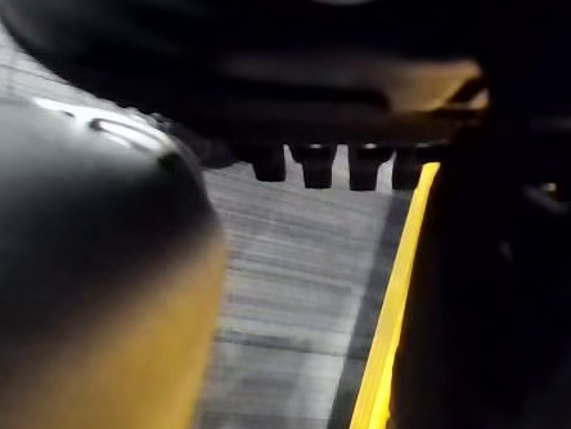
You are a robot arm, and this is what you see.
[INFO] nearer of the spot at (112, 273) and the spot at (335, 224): spot at (112, 273)
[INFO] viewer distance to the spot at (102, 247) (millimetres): 80
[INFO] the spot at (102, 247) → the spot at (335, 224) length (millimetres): 612
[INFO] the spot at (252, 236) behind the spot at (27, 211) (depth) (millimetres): 576
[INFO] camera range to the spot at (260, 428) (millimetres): 683
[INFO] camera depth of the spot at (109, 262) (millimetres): 79
